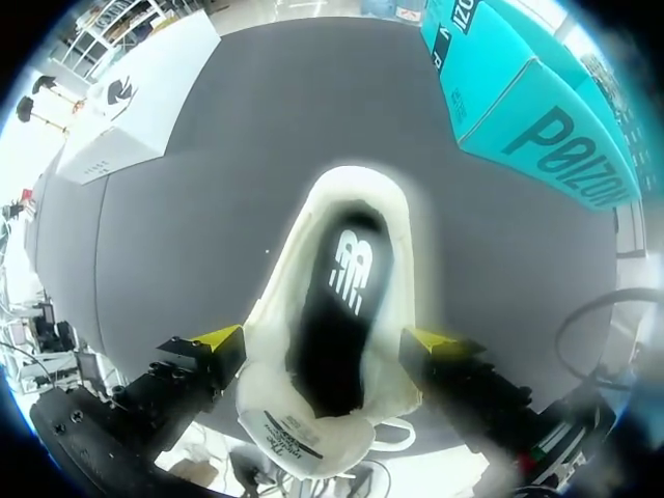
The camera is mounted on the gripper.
The picture puts the spot at pixel (251, 131) at a depth of 21.8 centimeters.
The vector from the spot at pixel (251, 131) to the spot at pixel (452, 114) has a length of 24.1 centimeters.
From the viewpoint of this photo, the spot at pixel (438, 86) is 20.1 centimeters away.
The picture puts the spot at pixel (452, 114) at a depth of 19.0 centimeters.
In camera coordinates, the spot at pixel (255, 217) has a depth of 21.2 centimeters.
